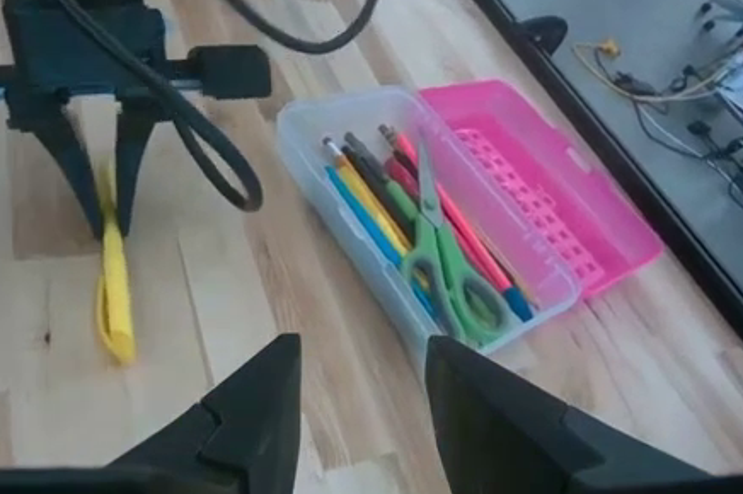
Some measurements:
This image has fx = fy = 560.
Q: The scissors or the yellow highlighter at pixel <113, 288>: which one is nearer the fingertips?
A: yellow highlighter
